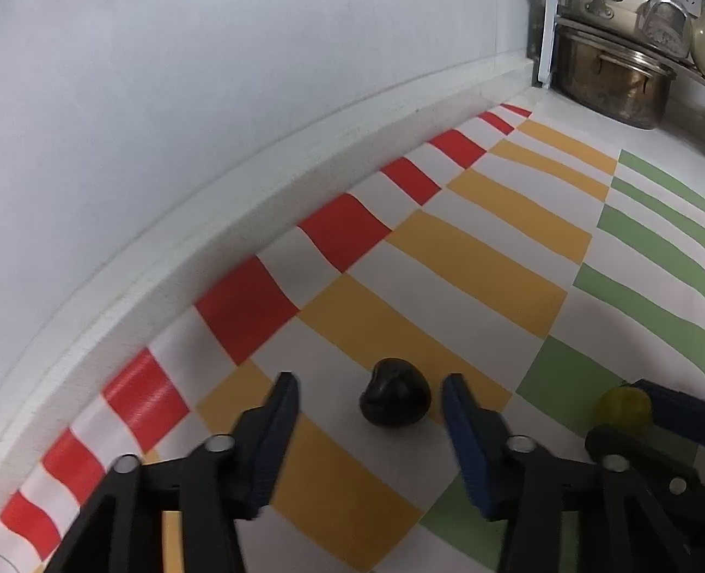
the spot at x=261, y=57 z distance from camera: 13.7 centimeters
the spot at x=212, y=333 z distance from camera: 16.1 centimeters
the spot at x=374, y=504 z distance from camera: 10.9 centimeters
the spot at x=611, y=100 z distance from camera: 30.4 centimeters
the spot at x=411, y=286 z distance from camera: 17.5 centimeters
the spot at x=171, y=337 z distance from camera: 15.2 centimeters
